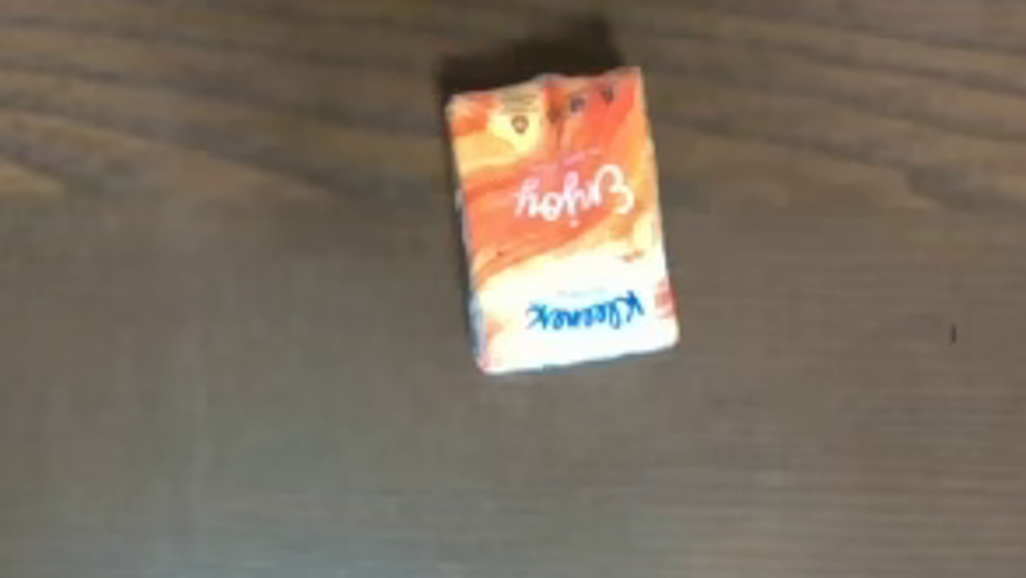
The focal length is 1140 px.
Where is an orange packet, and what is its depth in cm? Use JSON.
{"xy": [551, 134], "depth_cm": 29.5}
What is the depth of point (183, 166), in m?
0.32
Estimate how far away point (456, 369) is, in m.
0.32
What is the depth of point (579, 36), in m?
0.32
